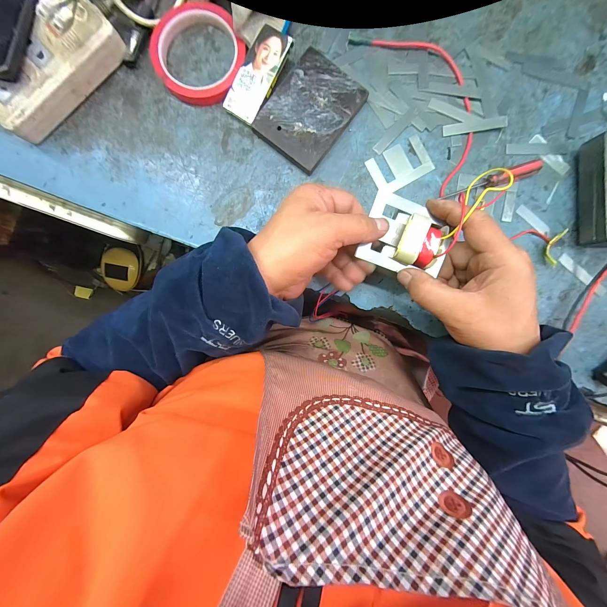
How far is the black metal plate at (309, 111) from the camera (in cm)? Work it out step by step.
Edge pixels: (341, 69), (277, 150)
True size ≈ 11.2 cm
Apparent size = √((341 - 277)² + (150 - 69)²) = 103 px
Focal length ≈ 260 px
Distance = focal length · true size / apparent size = 260 · 11.2 / 103 = 28.3 cm
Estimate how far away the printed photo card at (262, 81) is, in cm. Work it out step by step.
Edge pixels: (281, 32), (236, 117)
True size ≈ 10.0 cm
Apparent size = √((281 - 236)² + (117 - 32)²) = 96 px
Distance = focal length · true size / apparent size = 260 · 10.0 / 96 = 27.1 cm
